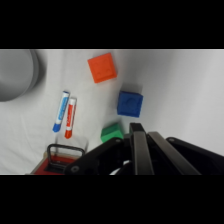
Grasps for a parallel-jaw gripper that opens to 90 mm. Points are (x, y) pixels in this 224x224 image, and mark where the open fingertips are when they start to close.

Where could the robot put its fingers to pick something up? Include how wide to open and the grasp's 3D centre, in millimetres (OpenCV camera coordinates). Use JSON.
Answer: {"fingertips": [[114, 101], [143, 105]], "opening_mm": 76, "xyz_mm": [42, -26, 312]}

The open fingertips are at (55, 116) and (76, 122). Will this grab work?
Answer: Yes

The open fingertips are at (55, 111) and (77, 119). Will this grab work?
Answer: Yes

